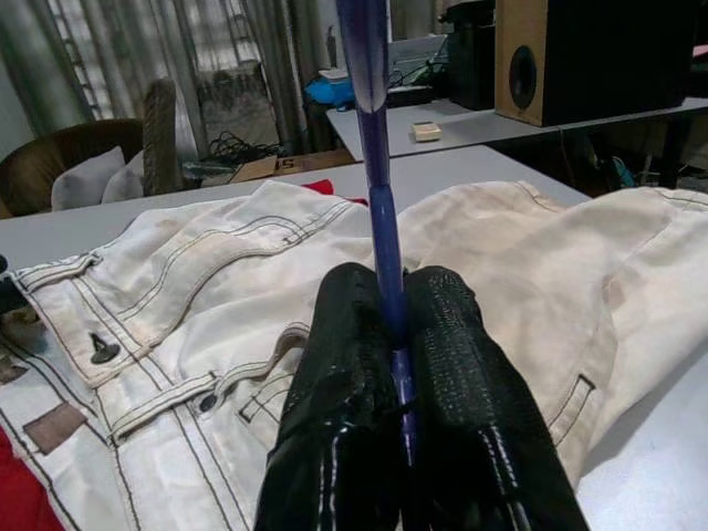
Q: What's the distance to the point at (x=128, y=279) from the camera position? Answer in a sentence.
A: The scene depth at the point at (x=128, y=279) is 0.296 metres.
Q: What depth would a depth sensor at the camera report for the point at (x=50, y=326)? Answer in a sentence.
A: The depth of the point at (x=50, y=326) is 0.268 metres.
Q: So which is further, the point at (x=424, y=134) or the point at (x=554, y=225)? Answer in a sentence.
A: Comparing the point at (x=424, y=134) with the point at (x=554, y=225), the object at greater depth is the point at (x=424, y=134).
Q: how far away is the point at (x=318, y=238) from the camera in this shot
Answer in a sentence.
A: From the lens, the point at (x=318, y=238) is about 0.319 metres away.
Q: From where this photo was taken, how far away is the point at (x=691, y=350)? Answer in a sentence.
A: The estimated depth of the point at (x=691, y=350) from the camera is 0.241 metres.
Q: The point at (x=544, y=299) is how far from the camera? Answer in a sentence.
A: As far as I can tell, the point at (x=544, y=299) is 0.251 metres from the camera.
